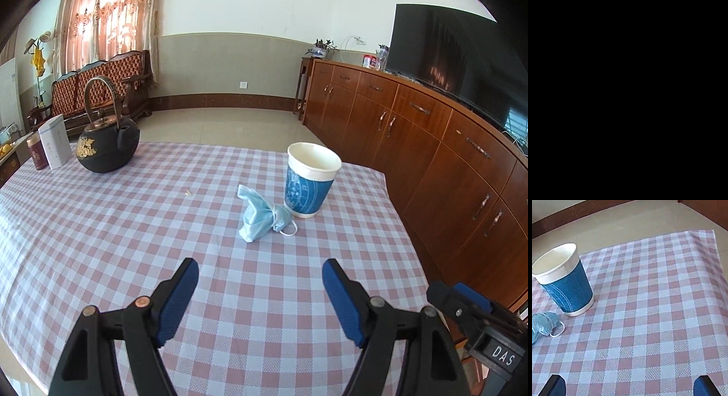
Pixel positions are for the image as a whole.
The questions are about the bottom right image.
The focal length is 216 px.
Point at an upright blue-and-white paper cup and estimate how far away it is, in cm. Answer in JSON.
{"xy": [565, 280], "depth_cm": 25.5}
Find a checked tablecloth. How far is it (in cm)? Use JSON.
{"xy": [644, 325], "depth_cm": 25.1}
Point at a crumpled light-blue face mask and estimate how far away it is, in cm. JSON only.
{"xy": [532, 325], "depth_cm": 26.5}
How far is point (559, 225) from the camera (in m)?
2.378
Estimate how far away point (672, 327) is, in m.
0.237
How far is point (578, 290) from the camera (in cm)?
27.5
